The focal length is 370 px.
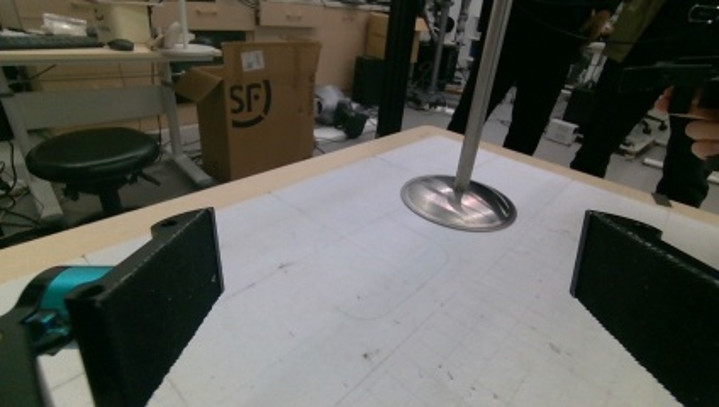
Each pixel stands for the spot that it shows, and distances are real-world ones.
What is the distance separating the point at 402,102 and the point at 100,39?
1195 mm

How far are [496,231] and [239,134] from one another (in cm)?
150.7

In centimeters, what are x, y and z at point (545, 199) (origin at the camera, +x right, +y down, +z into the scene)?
(26.2, -0.6, 51.8)

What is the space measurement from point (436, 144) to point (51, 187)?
1.56 metres

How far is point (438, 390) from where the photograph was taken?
9.52 inches

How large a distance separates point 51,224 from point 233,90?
0.85 meters

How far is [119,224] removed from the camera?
380mm

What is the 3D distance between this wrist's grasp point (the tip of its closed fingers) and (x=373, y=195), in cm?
37.0

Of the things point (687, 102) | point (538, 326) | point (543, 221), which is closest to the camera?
point (538, 326)

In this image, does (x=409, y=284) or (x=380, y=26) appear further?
(x=380, y=26)

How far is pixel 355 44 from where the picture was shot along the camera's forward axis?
3.41 metres

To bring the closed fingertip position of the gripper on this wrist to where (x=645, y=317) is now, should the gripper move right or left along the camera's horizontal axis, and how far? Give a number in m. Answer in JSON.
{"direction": "right", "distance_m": 0.046}

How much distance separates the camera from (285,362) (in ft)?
0.82

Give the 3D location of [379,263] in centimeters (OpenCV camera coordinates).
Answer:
(1.9, 5.8, 35.5)

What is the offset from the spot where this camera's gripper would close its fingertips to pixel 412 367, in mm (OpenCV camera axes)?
(28, 106, 142)

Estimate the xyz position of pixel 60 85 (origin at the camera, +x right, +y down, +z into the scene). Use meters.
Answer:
(-1.538, -0.607, 1.875)

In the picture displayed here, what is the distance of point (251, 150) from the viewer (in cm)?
178.9

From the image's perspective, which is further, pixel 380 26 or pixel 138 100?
pixel 380 26

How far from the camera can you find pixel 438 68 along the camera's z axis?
3866 millimetres

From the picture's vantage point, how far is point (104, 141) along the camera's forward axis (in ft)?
3.60

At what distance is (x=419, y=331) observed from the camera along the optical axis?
0.934 feet

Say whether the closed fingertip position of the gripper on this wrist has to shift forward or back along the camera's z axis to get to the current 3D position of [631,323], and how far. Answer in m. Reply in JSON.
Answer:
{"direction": "back", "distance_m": 0.039}

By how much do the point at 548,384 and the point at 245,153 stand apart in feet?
5.59

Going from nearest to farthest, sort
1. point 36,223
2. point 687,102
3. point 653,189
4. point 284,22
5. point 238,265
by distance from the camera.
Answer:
point 238,265 < point 687,102 < point 36,223 < point 653,189 < point 284,22

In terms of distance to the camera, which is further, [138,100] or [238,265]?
[138,100]

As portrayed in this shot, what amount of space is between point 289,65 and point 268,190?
145.2 cm

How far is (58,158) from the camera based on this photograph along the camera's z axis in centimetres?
97.5
